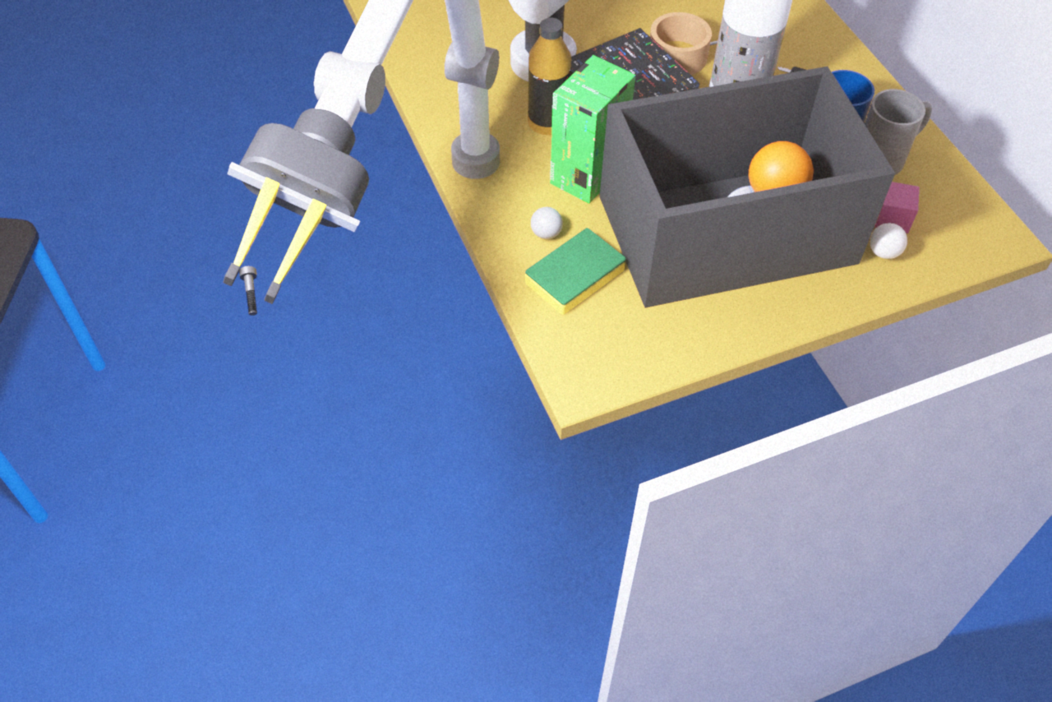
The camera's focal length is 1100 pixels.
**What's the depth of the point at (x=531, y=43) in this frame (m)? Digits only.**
1.63

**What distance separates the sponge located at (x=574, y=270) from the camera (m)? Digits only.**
1.42

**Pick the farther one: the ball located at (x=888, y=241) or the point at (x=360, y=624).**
point at (x=360, y=624)

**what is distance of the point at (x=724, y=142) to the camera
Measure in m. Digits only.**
1.49

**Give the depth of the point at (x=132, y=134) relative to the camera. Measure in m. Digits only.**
2.92

